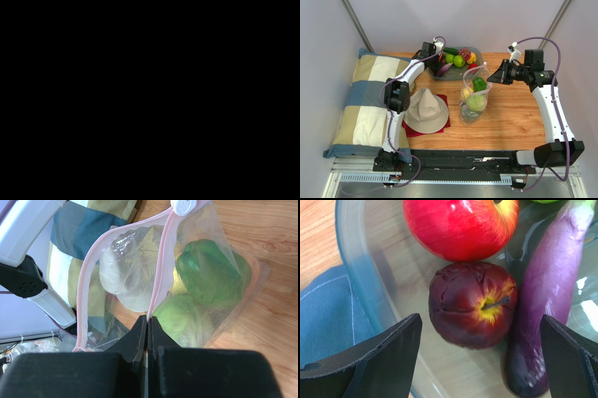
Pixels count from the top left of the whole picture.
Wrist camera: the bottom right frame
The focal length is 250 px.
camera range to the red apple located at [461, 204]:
149mm
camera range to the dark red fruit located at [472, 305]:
152mm
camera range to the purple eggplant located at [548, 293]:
170mm
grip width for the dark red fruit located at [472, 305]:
59mm
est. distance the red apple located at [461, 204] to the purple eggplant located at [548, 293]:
81mm
